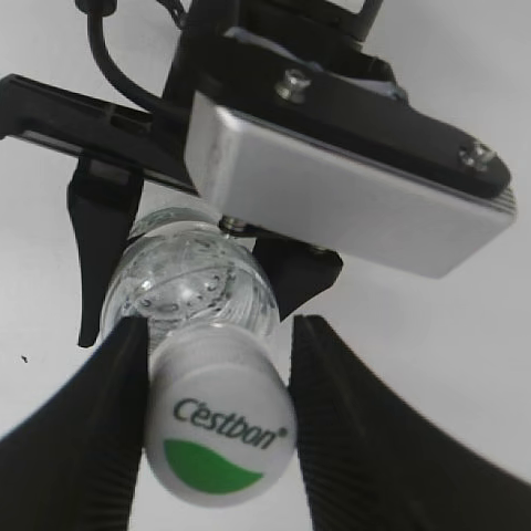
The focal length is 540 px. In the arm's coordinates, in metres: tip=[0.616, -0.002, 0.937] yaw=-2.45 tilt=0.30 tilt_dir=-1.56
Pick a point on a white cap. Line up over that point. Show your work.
White cap: pixel (221, 423)
Spot straight below the gripper: (223, 359)
Error right in the picture ≈ -0.004 m
Error up in the picture ≈ -0.006 m
Picture right, in the arm's axes = (cos(yaw), sin(yaw)) = (cos(-2.45), sin(-2.45)) = (-0.770, -0.638)
Picture up, in the arm's axes = (-sin(yaw), cos(yaw)) = (0.638, -0.770)
Move = error right * picture right + error up * picture up = -0.004 * (-0.770, -0.638) + (-0.006) * (0.638, -0.770) = (-0.001, 0.007) m
New position = tip + move = (0.616, -0.002) + (-0.001, 0.007) = (0.615, 0.005) m
Length of the move = sqrt((-0.001)^2 + 0.007^2) = 0.007 m
Already lined up (within 0.02 m)? 0.007 < 0.02, so yes
